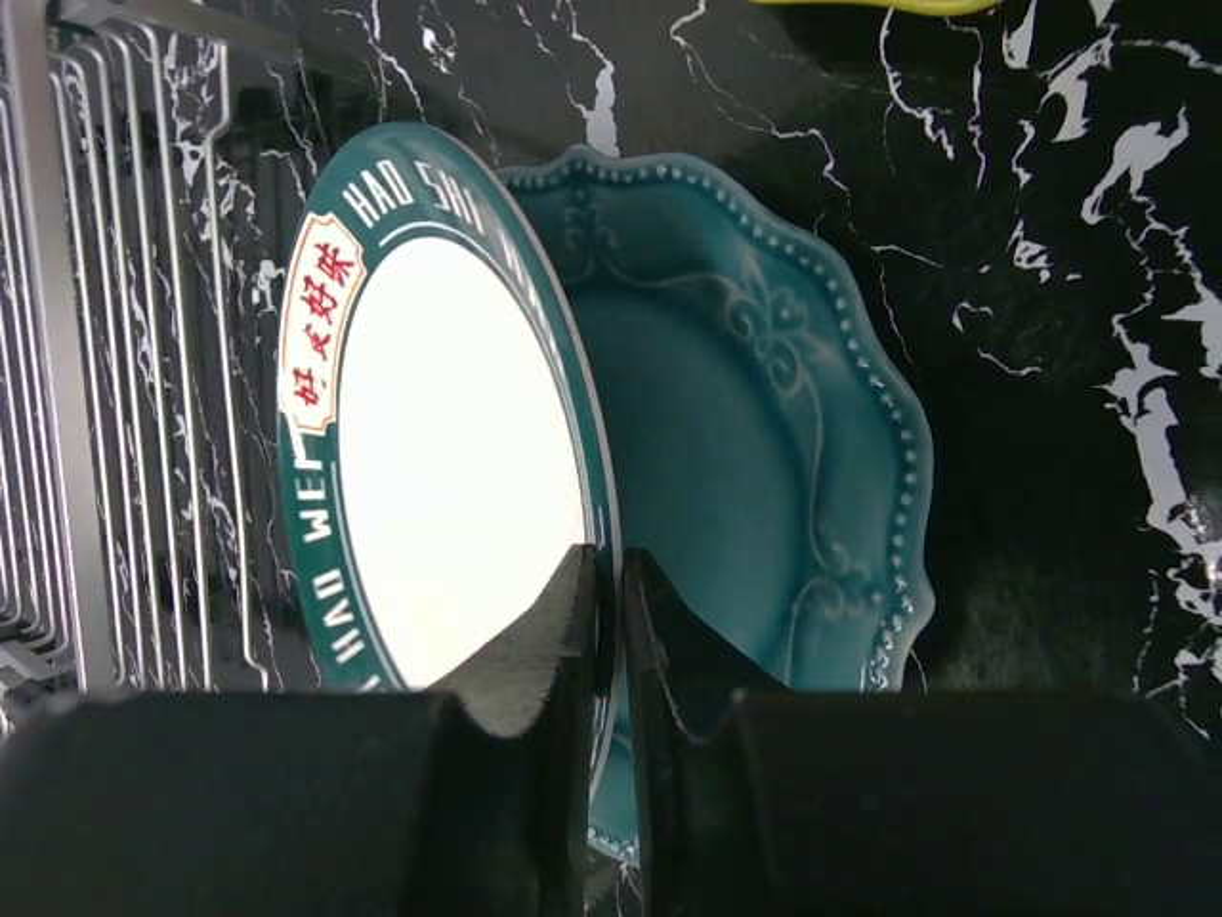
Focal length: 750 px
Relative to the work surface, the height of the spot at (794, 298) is 2.1 cm.
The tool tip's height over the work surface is 7.2 cm.
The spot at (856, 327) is 2.2 cm above the work surface.
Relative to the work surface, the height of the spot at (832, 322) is 2.3 cm.
